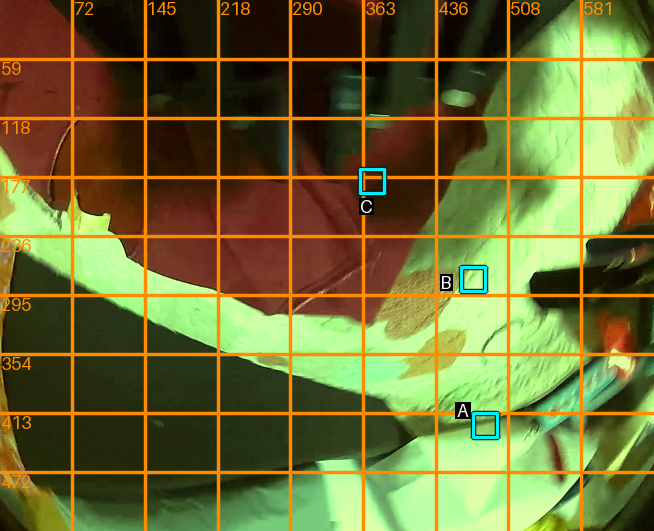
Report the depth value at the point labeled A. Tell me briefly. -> Around 0.386 m.
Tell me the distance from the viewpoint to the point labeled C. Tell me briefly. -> Somewhere near 0.133 m.
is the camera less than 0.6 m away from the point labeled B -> Yep.
